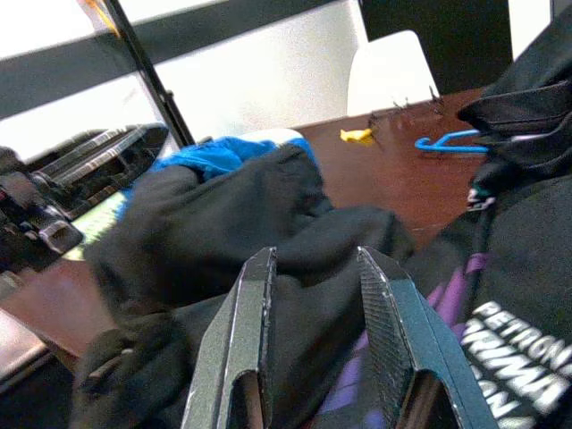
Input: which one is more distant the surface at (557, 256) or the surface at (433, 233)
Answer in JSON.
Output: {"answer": "surface at (433, 233)"}
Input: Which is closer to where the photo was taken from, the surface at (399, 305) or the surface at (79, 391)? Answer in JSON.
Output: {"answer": "surface at (399, 305)"}
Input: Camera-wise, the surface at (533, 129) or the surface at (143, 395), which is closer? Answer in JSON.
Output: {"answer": "surface at (143, 395)"}
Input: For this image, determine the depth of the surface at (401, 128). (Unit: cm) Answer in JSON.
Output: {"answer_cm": 62.6}
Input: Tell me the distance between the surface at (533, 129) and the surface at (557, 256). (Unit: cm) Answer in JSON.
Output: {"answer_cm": 8.7}
